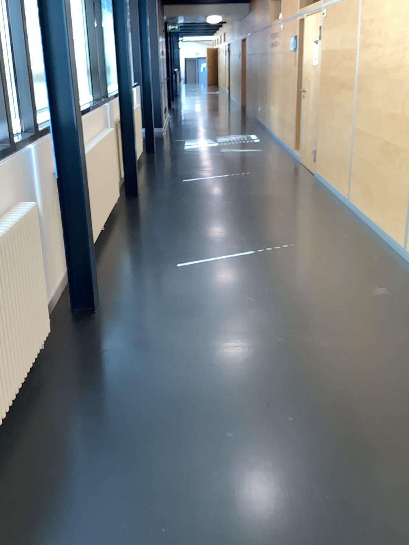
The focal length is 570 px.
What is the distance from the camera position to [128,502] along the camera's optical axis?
6.89 feet

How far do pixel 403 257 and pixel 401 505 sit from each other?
2.70m

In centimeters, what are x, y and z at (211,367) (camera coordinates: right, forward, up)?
(4, 298, -49)

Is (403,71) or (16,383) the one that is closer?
(16,383)

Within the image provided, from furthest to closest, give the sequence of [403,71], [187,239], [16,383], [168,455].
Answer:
[187,239], [403,71], [16,383], [168,455]

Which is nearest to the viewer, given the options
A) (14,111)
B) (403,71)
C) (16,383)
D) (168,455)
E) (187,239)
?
(168,455)

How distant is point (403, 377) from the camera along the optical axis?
286cm

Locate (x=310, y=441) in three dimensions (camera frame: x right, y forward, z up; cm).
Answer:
(44, 240, -70)

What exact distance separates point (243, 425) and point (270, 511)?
489 mm

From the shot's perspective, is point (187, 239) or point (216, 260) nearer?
point (216, 260)

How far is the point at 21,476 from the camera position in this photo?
2.23 m

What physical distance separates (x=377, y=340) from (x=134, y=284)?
1.70 metres

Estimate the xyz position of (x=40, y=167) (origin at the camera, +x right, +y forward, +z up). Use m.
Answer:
(-0.99, 3.39, 0.64)

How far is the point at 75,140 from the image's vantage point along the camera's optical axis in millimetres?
3356

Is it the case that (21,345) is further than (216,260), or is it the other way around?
(216,260)

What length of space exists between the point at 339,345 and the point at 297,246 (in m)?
1.65

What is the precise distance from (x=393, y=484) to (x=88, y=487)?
3.71 ft

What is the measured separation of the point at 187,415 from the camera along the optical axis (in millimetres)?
2594

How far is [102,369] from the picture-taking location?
9.72ft

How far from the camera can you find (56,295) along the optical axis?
3.51 metres

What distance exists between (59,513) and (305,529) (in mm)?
855

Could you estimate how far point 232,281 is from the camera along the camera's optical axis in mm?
4072

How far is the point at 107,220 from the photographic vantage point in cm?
492
